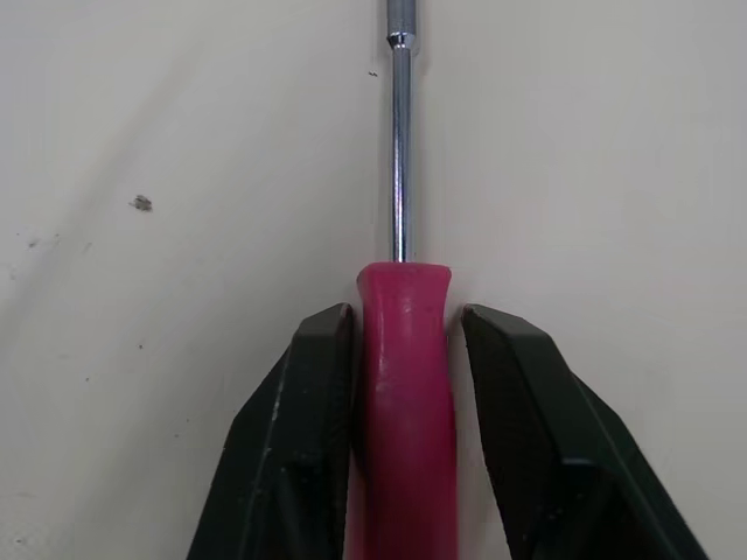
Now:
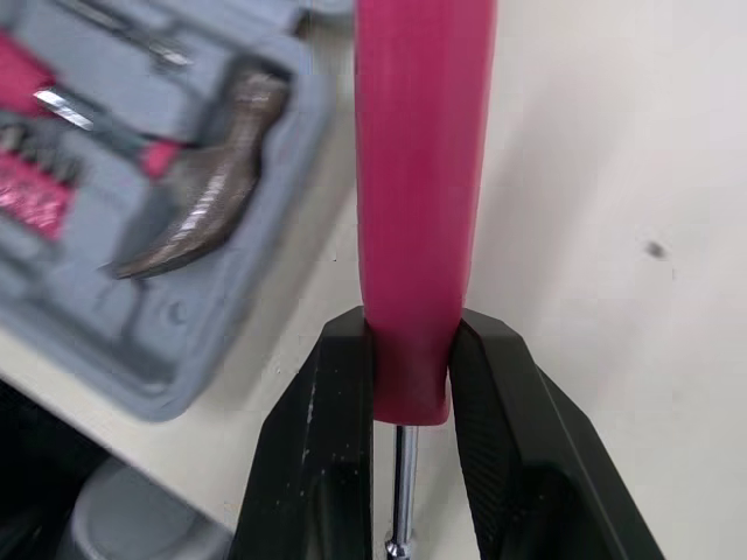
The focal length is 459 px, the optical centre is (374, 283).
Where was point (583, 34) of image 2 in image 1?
out of view
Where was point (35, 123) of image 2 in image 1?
out of view
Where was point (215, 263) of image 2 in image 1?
out of view
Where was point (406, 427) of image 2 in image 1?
moved
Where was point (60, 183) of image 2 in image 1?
out of view
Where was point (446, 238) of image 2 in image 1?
moved
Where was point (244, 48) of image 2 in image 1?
out of view
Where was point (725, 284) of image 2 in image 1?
[176, 191]
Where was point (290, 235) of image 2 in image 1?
out of view
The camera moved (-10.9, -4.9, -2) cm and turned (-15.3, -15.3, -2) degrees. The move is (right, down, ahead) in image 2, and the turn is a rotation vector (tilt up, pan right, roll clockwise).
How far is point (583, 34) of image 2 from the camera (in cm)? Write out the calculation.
Same point in image 1: out of view, so can't triangulate
Depth by eye ≈ 11.9 cm
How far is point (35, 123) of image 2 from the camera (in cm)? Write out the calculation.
Same point in image 1: out of view, so can't triangulate
Depth by eye ≈ 14.8 cm
